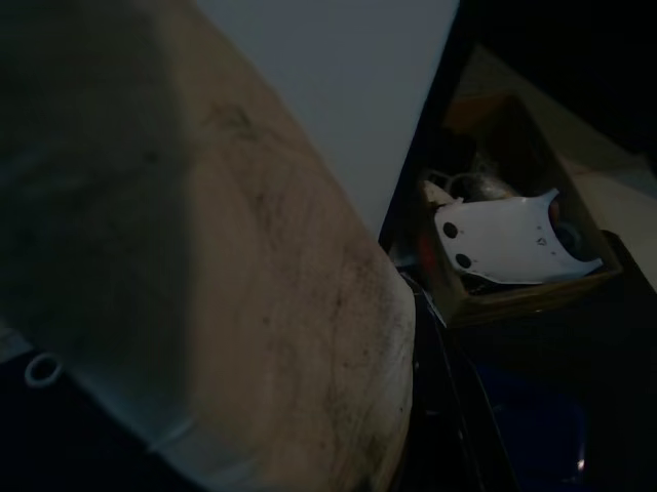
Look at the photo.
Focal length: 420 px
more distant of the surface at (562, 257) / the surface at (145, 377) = surface at (562, 257)
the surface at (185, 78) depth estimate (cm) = 6.8
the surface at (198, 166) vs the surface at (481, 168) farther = surface at (481, 168)
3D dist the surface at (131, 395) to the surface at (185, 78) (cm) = 5.1
